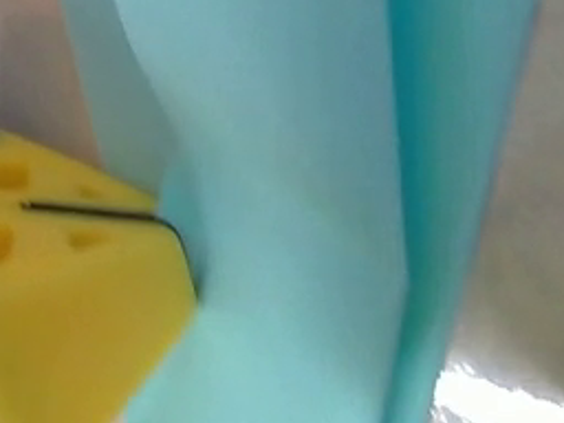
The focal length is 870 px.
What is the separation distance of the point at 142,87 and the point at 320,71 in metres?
0.033

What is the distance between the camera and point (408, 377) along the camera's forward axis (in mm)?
111

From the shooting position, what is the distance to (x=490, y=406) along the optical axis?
10.6 cm

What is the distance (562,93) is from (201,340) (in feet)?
0.207

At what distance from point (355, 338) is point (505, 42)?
0.041 meters

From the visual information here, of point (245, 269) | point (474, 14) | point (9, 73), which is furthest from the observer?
point (9, 73)

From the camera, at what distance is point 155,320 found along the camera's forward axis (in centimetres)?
11.8

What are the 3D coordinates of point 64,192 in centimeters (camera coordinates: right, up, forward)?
(-3.1, 0.3, 12.1)

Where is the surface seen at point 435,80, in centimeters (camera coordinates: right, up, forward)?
(1.6, 1.4, 9.6)

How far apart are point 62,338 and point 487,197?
52 mm

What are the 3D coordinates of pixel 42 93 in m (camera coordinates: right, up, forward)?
(-0.039, 0.019, 0.139)

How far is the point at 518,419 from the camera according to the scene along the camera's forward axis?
0.343 ft

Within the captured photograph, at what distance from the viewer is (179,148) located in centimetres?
11.9

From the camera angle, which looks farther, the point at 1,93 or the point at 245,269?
the point at 1,93

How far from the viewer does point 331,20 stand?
0.320ft

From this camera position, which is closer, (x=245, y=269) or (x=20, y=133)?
(x=245, y=269)

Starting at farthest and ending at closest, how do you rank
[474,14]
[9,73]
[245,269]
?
1. [9,73]
2. [245,269]
3. [474,14]

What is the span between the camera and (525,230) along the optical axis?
9.6cm

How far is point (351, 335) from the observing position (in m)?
0.112

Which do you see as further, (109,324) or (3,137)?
(3,137)

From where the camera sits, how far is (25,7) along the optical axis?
0.135 m

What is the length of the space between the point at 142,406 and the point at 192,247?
0.121 feet

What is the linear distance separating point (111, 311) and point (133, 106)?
0.032m
